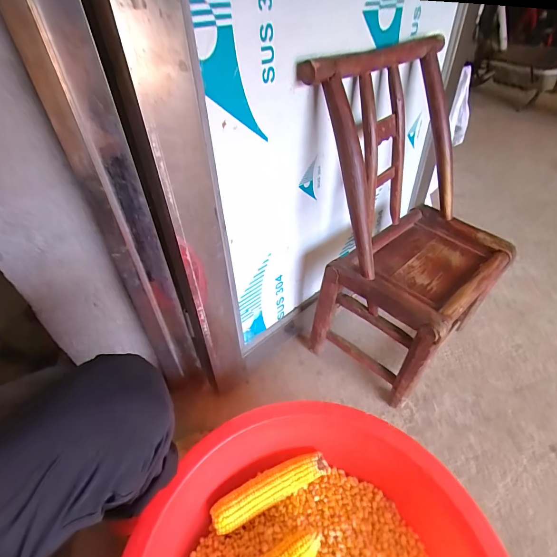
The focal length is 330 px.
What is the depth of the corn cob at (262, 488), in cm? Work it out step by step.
Edges: (211, 523), (322, 456)
Real size ≈ 23.3 cm
Size in pixels = √((322 − 211)² + (523 − 456)²) = 130 px
Depth = focal length × real size ÷ size in pixels = 330 × 23.3 ÷ 130 = 59.1 cm
